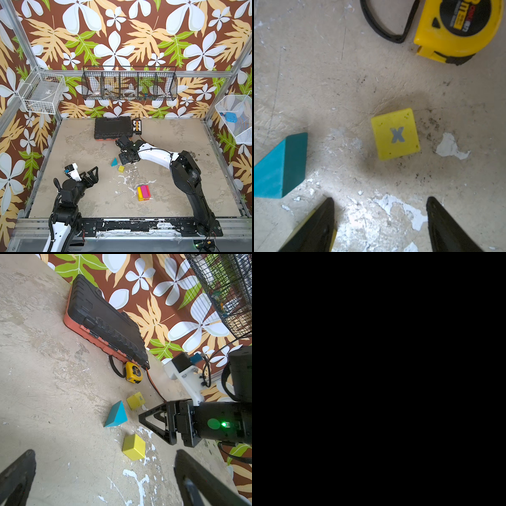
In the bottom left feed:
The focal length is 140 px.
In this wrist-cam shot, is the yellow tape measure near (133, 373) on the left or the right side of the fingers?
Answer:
right
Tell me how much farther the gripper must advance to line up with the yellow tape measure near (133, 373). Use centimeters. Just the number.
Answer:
29.8
